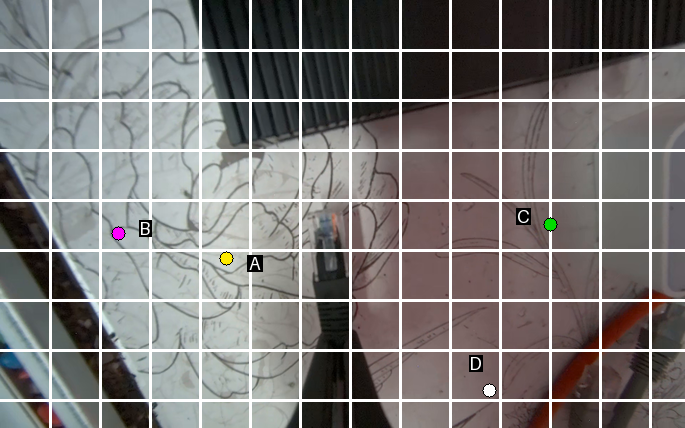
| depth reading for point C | 111mm |
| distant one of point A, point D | Point D |
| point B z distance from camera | 90mm |
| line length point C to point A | 144mm |
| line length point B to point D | 186mm |
